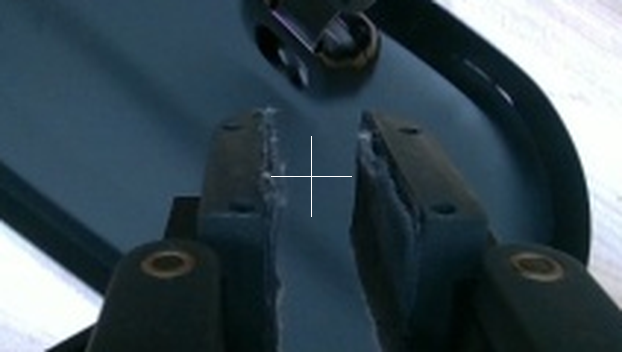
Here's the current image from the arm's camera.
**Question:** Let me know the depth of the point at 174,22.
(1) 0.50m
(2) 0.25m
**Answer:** (2) 0.25m

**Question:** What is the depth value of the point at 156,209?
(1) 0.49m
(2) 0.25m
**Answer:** (2) 0.25m

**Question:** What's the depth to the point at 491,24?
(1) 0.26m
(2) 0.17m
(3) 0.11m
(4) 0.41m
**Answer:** (1) 0.26m

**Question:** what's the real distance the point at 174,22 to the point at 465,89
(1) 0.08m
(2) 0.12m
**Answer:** (2) 0.12m

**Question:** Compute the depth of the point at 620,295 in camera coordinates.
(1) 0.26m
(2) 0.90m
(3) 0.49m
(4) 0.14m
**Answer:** (1) 0.26m

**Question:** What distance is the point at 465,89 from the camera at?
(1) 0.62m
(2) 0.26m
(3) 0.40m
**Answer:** (2) 0.26m

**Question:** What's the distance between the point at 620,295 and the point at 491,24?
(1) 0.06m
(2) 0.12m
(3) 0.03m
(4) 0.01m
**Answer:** (2) 0.12m

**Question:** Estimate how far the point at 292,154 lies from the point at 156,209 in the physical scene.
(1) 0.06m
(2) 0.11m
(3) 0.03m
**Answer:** (1) 0.06m

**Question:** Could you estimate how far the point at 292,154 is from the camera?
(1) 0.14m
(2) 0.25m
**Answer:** (2) 0.25m

